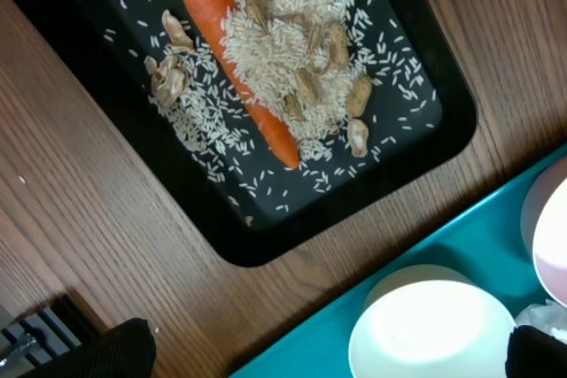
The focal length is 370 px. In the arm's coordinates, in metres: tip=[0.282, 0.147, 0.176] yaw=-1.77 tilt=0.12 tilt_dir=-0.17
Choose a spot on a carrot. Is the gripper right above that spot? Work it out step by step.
Carrot: at (278, 133)
Where the gripper would land: (331, 170)
Gap right in the picture ≈ -0.035 m
Gap up in the picture ≈ 0.028 m
Picture right, in the arm's axes = (cos(yaw), sin(yaw)) = (cos(-1.77), sin(-1.77)) = (-0.198, -0.980)
Picture up, in the arm's axes = (-sin(yaw), cos(yaw)) = (0.980, -0.198)
Move = gap right × picture right + gap up × picture up = -0.035 × (-0.198, -0.980) + 0.028 × (0.980, -0.198) = (0.034, 0.029) m
Goal = tip + move = (0.282, 0.147) + (0.034, 0.029) = (0.316, 0.176) m
Length of the move = √(0.034² + 0.029²) = 0.045 m
Lined up (within 0.02 m)? 0.045 ≥ 0.02, so no
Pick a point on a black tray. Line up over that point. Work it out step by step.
Black tray: at (107, 69)
Where the gripper would land: (331, 170)
Gap right in the picture ≈ -0.146 m
Gap up in the picture ≈ 0.067 m
Picture right, in the arm's axes = (cos(yaw), sin(yaw)) = (cos(-1.77), sin(-1.77)) = (-0.198, -0.980)
Picture up, in the arm's axes = (-sin(yaw), cos(yaw)) = (0.980, -0.198)
Move = gap right × picture right + gap up × picture up = -0.146 × (-0.198, -0.980) + 0.067 × (0.980, -0.198) = (0.095, 0.130) m
Goal = tip + move = (0.282, 0.147) + (0.095, 0.130) = (0.377, 0.277) m
Length of the move = √(0.095² + 0.130²) = 0.161 m
Lined up before moving (within 0.02 m)? 0.161 ≥ 0.02, so no
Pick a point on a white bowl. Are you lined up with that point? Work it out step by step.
White bowl: at (428, 345)
Where the gripper would land: (331, 170)
Gap right in the picture ≈ 0.082 m
Gap up in the picture ≈ -0.147 m
Picture right, in the arm's axes = (cos(yaw), sin(yaw)) = (cos(-1.77), sin(-1.77)) = (-0.198, -0.980)
Picture up, in the arm's axes = (-sin(yaw), cos(yaw)) = (0.980, -0.198)
Move = gap right × picture right + gap up × picture up = 0.082 × (-0.198, -0.980) + (-0.147) × (0.980, -0.198) = (-0.160, -0.051) m
Goal = tip + move = (0.282, 0.147) + (-0.160, -0.051) = (0.122, 0.096) m
Length of the move = √((-0.160)² + (-0.051)²) = 0.168 m
Lined up (within 0.02 m)? 0.168 ≥ 0.02, so no
